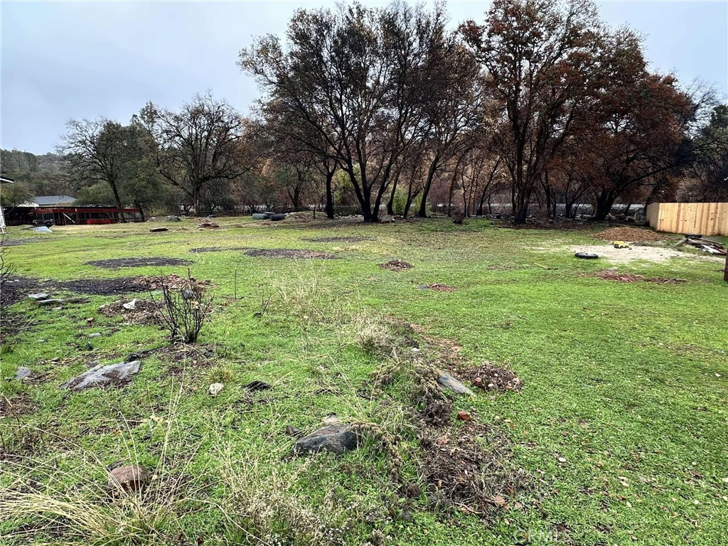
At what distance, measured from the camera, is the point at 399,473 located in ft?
5.90

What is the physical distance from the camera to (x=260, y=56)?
16859 millimetres

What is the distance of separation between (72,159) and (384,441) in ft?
112

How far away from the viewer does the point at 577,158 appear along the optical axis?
1747 cm

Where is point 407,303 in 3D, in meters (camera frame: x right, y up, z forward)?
(0.59, -0.42, 4.93)

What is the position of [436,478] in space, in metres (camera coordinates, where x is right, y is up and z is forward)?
(0.36, -1.02, 1.79)

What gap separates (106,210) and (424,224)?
2483cm

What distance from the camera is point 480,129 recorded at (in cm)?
1970

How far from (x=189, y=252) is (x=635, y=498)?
10.2m

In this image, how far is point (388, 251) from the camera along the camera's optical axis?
1011 centimetres

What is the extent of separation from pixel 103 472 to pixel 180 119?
105ft

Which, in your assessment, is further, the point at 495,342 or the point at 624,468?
the point at 495,342

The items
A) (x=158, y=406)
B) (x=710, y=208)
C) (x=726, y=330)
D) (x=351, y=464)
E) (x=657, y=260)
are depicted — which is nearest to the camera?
(x=351, y=464)

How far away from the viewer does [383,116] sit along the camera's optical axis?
18.6 metres

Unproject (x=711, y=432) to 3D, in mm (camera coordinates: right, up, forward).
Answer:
(2097, -964, 2180)

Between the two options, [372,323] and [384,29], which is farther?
[384,29]

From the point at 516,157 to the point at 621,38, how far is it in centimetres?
640

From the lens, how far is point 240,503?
4.83 ft

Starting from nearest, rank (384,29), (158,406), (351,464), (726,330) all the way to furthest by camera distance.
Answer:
(351,464) → (158,406) → (726,330) → (384,29)

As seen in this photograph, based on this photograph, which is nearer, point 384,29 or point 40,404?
point 40,404

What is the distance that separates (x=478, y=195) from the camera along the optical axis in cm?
3469

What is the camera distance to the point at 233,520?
1454 millimetres

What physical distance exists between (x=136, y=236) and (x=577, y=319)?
16.4 meters
